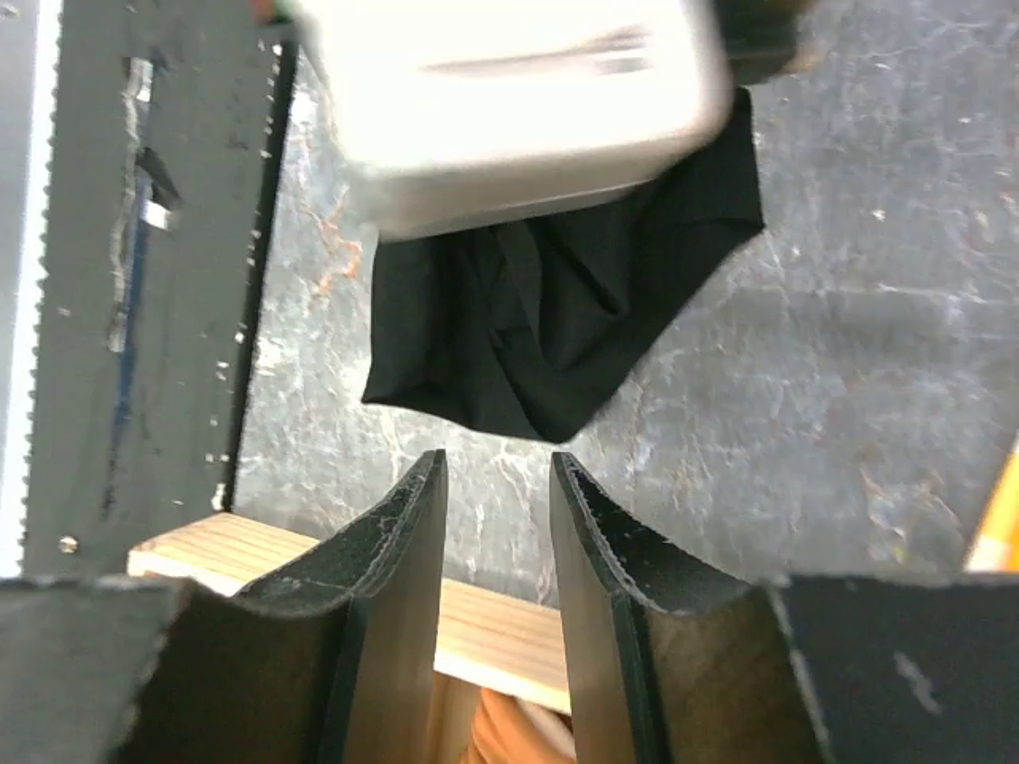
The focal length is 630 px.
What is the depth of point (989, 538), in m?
0.183
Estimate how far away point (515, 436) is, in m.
0.231
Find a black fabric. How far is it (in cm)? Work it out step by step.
Location: (511, 327)
Opposite edges: (366, 388), (761, 218)
Size in the image = sqrt((761 - 366)**2 + (388 - 218)**2) = 430 px
Physical size ~ 14.6 cm
Distance = focal length * physical size / size in the image = 630 * 14.6 / 430 = 21.4 cm
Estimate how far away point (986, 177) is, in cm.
18.3
